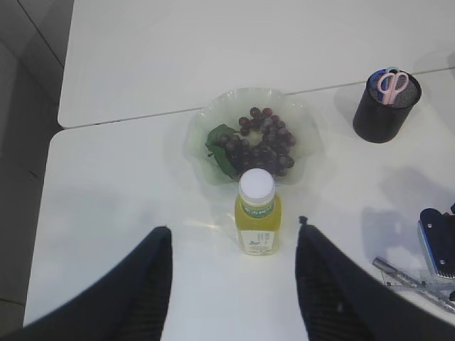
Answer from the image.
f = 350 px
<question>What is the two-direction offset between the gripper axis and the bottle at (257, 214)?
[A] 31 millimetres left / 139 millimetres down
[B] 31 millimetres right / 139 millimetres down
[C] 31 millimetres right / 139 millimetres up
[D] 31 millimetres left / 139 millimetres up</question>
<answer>B</answer>
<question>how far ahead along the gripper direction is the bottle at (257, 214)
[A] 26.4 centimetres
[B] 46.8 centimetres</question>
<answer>A</answer>
